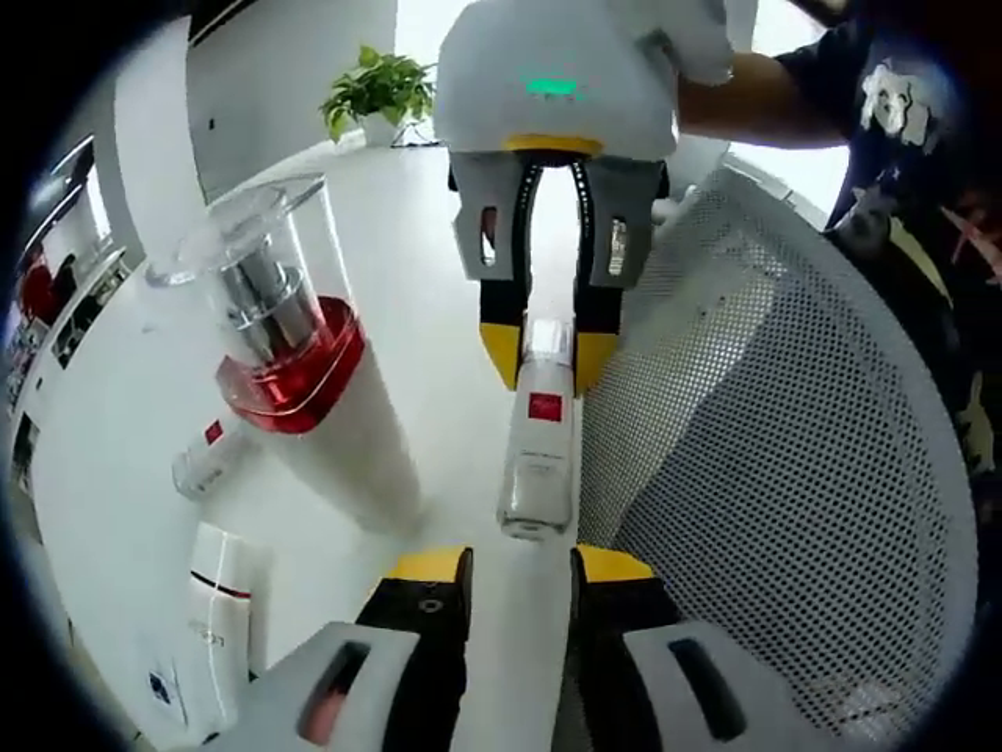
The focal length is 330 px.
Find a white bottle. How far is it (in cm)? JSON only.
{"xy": [537, 505], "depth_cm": 12.1}
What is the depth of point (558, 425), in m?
0.145
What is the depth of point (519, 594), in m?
0.150
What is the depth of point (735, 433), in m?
0.147
